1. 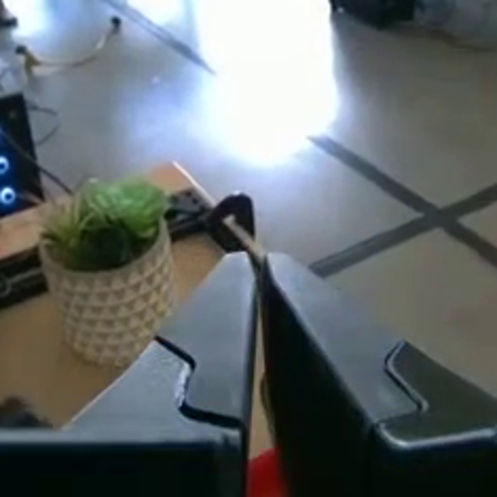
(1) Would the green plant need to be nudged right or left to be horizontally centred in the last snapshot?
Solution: right
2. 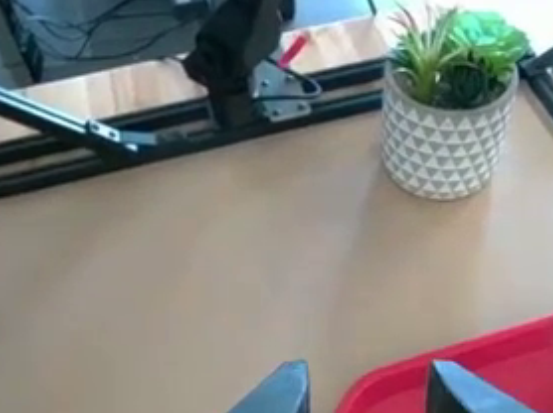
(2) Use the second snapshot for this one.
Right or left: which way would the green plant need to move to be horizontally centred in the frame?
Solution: left
